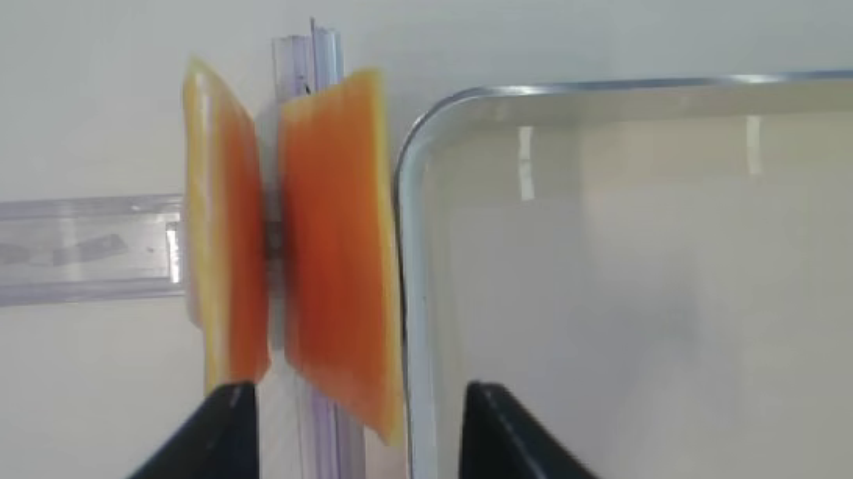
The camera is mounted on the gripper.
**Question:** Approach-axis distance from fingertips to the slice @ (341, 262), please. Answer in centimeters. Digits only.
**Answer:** 7.8

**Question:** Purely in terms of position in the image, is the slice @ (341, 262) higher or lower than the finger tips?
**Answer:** higher

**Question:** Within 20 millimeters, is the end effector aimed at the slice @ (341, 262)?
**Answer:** yes

